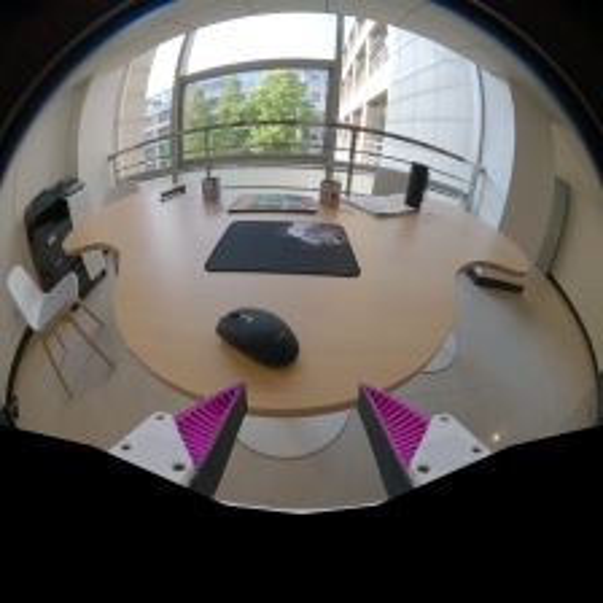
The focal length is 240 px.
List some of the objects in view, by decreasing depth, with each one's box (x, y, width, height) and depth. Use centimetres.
1. white chair: [371, 167, 38, 30]; 150.2 cm
2. white chair: [102, 180, 38, 95]; 124.6 cm
3. book: [342, 194, 75, 21]; 82.4 cm
4. black cylindrical speaker: [406, 162, 22, 45]; 80.7 cm
5. book: [229, 194, 89, 19]; 73.1 cm
6. black mouse pad: [205, 221, 156, 56]; 49.0 cm
7. black computer mouse: [215, 307, 84, 62]; 26.1 cm

